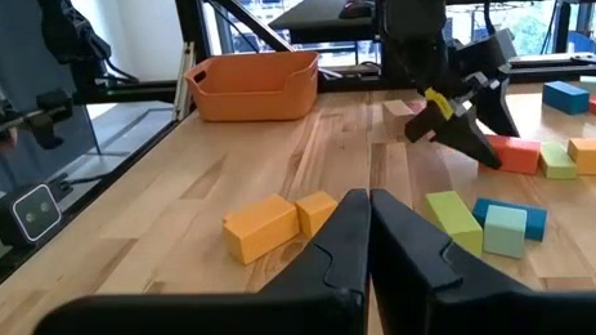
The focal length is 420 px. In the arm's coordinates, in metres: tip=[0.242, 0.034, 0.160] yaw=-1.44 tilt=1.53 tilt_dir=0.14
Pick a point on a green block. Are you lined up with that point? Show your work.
Green block: at (451, 218)
Spot straight below the gripper: below the picture
Error right in the picture: about 0.075 m
Error up in the picture: about 0.195 m
Picture right, in the arm's axes = (cos(yaw), sin(yaw)) = (cos(-1.44), sin(-1.44)) = (0.130, -0.991)
Picture up, in the arm's axes = (-sin(yaw), cos(yaw)) = (0.991, 0.130)
Move = error right * picture right + error up * picture up = 0.075 * (0.130, -0.991) + 0.195 * (0.991, 0.130) = (0.203, -0.049) m
New position = tip + move = (0.242, 0.034) + (0.203, -0.049) = (0.445, -0.015) m
Distance to move = sqrt(0.203^2 + (-0.049)^2) = 0.209 m
Lined up (within 0.02 m)? 0.209 >= 0.02, so no
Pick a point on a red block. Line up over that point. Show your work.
Red block: at (518, 151)
Spot straight below the gripper: below the picture
Error right in the picture: about 0.176 m
Error up in the picture: about 0.313 m
Picture right, in the arm's axes = (cos(yaw), sin(yaw)) = (cos(-1.44), sin(-1.44)) = (0.130, -0.991)
Picture up, in the arm's axes = (-sin(yaw), cos(yaw)) = (0.991, 0.130)
Move = error right * picture right + error up * picture up = 0.176 * (0.130, -0.991) + 0.313 * (0.991, 0.130) = (0.333, -0.134) m
New position = tip + move = (0.242, 0.034) + (0.333, -0.134) = (0.575, -0.100) m
Distance to move = sqrt(0.333^2 + (-0.134)^2) = 0.359 m
Lined up already (within 0.02 m)? 0.359 >= 0.02, so no
